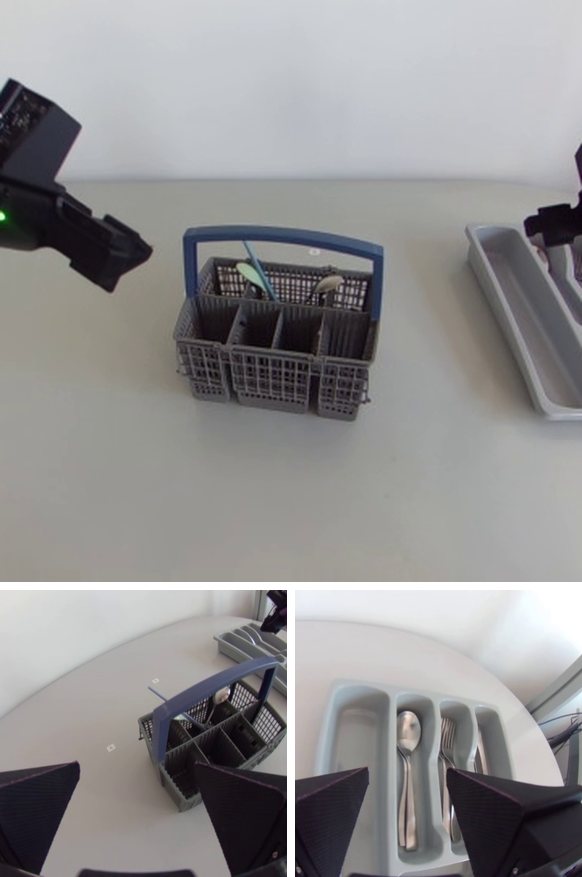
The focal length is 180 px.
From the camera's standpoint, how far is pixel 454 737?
307mm

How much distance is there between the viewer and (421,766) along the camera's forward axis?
0.261 meters

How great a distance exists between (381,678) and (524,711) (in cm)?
39.2

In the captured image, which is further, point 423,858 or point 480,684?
point 480,684

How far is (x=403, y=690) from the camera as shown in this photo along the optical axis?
0.248 m

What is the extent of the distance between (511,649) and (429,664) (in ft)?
1.166

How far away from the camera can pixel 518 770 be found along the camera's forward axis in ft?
1.194

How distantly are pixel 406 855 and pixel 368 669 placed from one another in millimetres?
324

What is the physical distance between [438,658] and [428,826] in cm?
36.8

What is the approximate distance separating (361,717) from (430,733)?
0.360 ft

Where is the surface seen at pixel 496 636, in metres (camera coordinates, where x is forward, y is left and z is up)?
(0.504, -0.197, 0.304)

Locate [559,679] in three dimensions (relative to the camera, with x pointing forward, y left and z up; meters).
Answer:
(0.410, -0.345, 0.141)

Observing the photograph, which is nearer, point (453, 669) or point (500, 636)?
point (453, 669)

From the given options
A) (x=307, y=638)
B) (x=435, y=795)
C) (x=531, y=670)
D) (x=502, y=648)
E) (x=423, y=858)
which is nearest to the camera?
(x=423, y=858)

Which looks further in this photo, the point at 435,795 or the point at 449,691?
the point at 449,691

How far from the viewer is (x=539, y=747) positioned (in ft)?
1.441

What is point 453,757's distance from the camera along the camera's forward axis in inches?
11.53

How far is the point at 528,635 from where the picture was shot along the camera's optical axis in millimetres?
503

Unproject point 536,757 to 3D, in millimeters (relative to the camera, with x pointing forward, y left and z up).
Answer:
(413, -251, -63)

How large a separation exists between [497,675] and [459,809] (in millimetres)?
676

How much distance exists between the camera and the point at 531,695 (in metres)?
0.840

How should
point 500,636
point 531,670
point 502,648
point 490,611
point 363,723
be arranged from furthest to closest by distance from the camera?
point 531,670, point 502,648, point 500,636, point 490,611, point 363,723

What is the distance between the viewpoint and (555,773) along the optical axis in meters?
0.431
